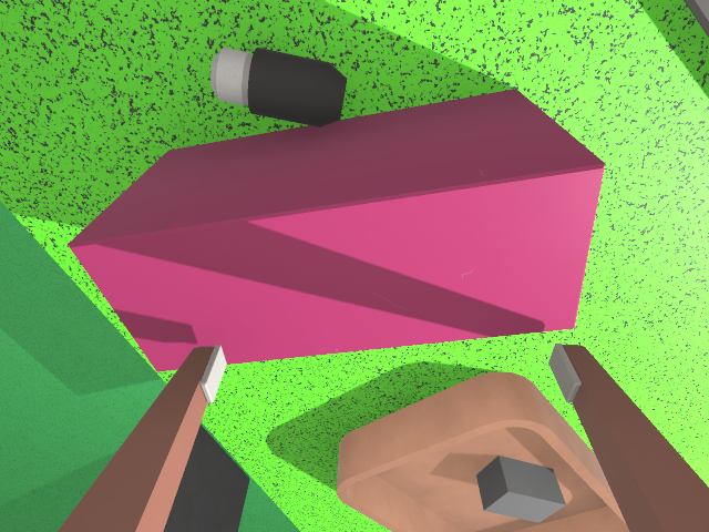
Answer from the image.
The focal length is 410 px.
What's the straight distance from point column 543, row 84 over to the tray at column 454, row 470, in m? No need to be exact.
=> approximately 0.28 m
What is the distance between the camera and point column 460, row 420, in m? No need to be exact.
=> approximately 0.24 m
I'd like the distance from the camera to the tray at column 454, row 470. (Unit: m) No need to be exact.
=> approximately 0.32 m
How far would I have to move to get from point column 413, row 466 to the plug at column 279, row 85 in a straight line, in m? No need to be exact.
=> approximately 0.29 m
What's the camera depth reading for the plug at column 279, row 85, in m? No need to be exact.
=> approximately 0.14 m
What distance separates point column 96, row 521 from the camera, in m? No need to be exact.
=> approximately 0.09 m
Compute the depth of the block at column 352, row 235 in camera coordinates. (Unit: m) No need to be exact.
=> approximately 0.11 m
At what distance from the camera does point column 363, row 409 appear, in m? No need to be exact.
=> approximately 0.28 m
